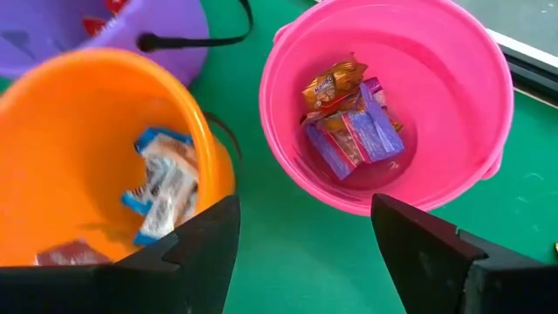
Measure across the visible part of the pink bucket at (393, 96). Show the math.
Physical size ≈ 14.7 cm
Edges: (259, 108), (513, 108)
Apparent size = 513 − 259 = 254 px
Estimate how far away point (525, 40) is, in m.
0.287
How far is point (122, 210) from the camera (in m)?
0.263
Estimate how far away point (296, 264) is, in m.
0.273
